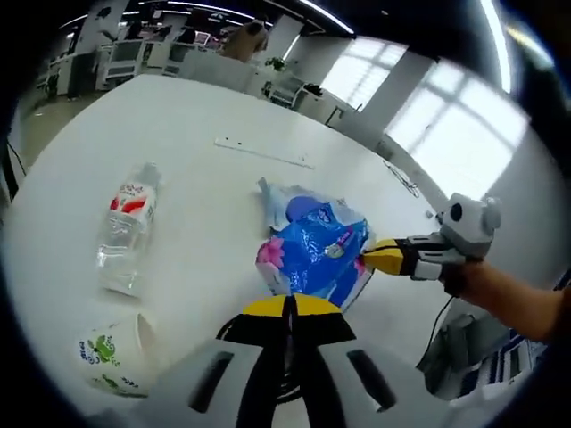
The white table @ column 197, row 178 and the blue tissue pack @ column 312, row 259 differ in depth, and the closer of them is the blue tissue pack.
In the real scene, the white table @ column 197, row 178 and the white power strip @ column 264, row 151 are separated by 217 mm, point to point.
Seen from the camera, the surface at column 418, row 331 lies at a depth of 285 mm.
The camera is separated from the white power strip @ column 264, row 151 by 458 mm.
